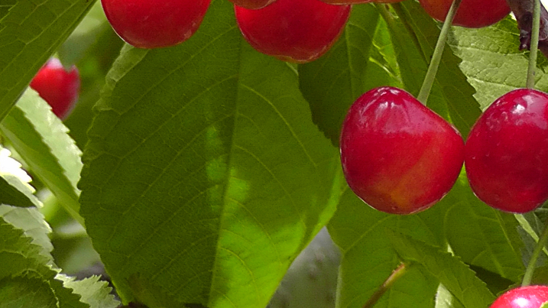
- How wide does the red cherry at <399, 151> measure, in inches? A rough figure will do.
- It measures about 1 inch.
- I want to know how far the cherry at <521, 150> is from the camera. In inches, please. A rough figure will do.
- I'd say 10 inches.
